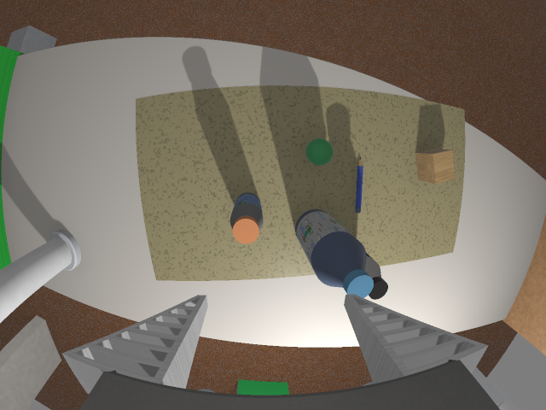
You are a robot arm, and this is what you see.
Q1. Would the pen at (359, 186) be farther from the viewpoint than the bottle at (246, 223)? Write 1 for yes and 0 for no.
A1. 1

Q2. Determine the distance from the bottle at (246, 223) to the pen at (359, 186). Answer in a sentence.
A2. The estimated distance from the pen at (359, 186) to the bottle at (246, 223) is 9.0 inches.

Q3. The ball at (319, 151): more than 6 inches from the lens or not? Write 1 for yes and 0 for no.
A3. 1

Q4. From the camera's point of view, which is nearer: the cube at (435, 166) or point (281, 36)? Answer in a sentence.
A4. Looking at the cube at (435, 166) and point (281, 36), the camera sits closer to the cube at (435, 166).

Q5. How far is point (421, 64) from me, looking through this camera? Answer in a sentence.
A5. In camera coordinates, point (421, 64) has a depth of 45.8 inches.

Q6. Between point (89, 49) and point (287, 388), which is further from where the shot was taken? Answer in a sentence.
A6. Of the two, point (287, 388) and point (89, 49), the farther is point (287, 388).

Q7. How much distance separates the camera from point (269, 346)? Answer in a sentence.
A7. The distance between the camera and point (269, 346) comes out to 59.3 inches.

